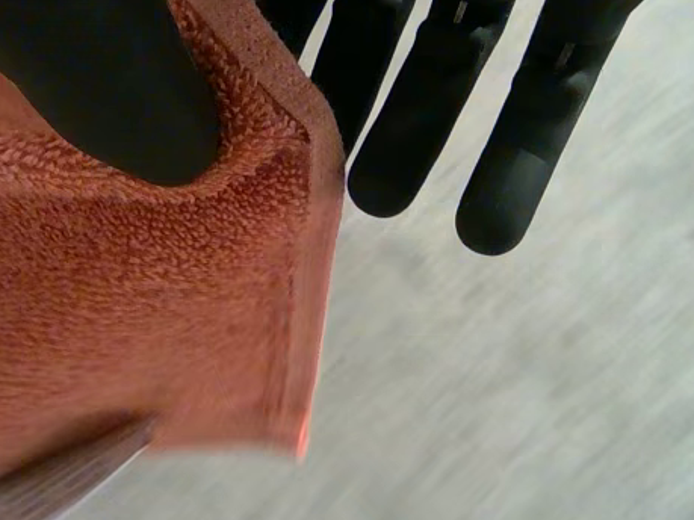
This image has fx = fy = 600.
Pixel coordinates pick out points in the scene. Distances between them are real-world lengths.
Prompt: distance pixel x=658, y=277 and pixel x=413, y=383
Reply in plain English.
Response: Estimated: 0.247 m.

Prompt: What's the camera's distance to pixel x=413, y=383? Reply in plain English.
Response: That's 0.526 m.

Prompt: Find the depth of pixel x=573, y=445. Reply in plain English.
Response: Looks like 0.536 m.

Prompt: Pixel x=658, y=277 closer than 1 m to the lens?
Response: yes

